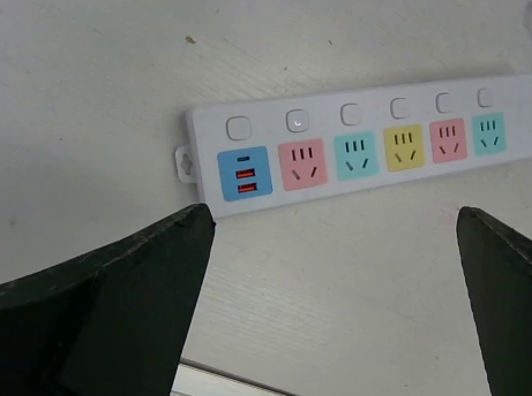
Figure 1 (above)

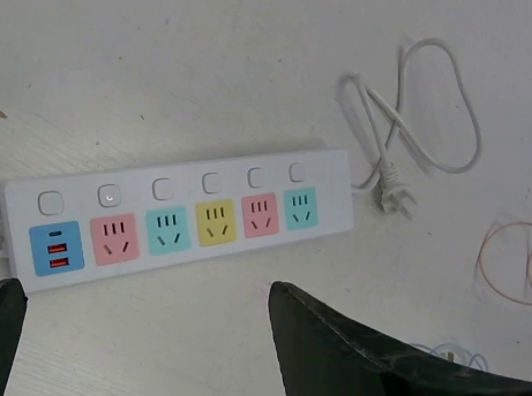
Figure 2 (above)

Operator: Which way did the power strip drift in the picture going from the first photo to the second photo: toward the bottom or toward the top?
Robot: toward the bottom
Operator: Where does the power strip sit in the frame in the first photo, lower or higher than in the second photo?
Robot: higher
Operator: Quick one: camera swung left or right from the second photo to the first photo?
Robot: left
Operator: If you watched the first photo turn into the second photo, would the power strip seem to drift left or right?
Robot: left
